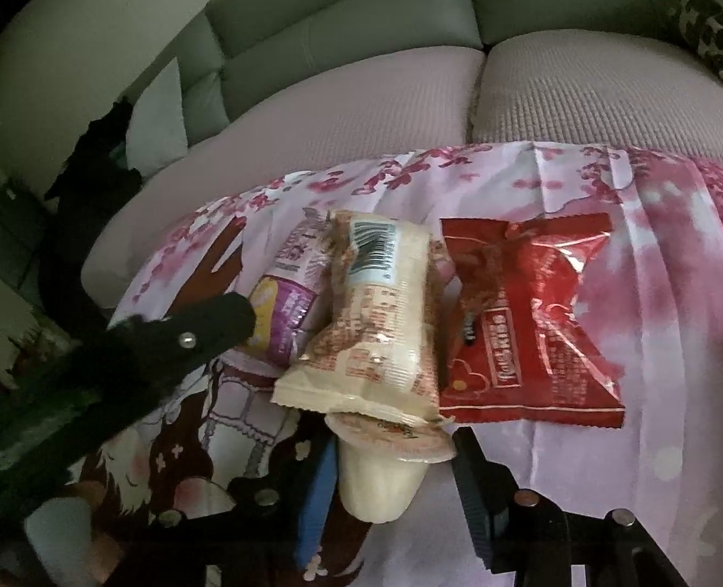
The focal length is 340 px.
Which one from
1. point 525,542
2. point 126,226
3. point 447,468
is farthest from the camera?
point 126,226

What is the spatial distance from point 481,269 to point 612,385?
0.203 ft

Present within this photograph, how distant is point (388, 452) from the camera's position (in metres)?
0.093

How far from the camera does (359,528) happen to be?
109mm

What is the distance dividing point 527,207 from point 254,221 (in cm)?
22.4

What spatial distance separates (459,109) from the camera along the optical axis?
36.7 cm

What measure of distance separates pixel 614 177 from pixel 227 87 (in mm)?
1114

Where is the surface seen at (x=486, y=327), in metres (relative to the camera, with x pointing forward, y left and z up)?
(0.101, -0.040, -0.010)

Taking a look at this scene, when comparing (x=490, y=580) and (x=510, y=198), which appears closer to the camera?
(x=490, y=580)

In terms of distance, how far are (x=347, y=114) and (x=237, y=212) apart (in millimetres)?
222

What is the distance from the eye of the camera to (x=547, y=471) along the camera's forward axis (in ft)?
0.302

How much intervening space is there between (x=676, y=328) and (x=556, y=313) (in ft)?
0.233

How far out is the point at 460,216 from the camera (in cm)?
18.4

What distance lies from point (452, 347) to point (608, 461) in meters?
0.073

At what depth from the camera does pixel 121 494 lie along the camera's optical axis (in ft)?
0.564

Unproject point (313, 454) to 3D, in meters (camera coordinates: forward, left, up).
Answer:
(0.093, 0.016, -0.049)

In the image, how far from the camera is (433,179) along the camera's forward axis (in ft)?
0.708

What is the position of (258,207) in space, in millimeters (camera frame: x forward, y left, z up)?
(307, 99, 86)

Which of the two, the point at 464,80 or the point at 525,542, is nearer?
the point at 525,542

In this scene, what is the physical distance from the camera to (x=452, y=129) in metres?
0.334

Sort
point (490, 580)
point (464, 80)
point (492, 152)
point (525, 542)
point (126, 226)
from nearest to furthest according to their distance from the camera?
point (525, 542) < point (490, 580) < point (492, 152) < point (464, 80) < point (126, 226)

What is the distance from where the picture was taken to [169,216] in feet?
1.842

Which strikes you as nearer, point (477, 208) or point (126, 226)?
point (477, 208)
